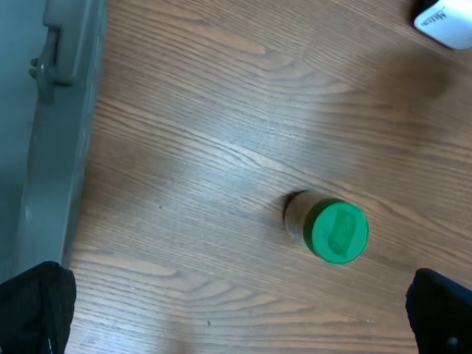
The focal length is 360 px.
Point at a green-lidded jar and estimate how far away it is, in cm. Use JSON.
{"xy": [325, 221], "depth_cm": 36.0}
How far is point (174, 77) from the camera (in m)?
0.40
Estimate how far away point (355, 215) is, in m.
0.37
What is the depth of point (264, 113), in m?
0.43
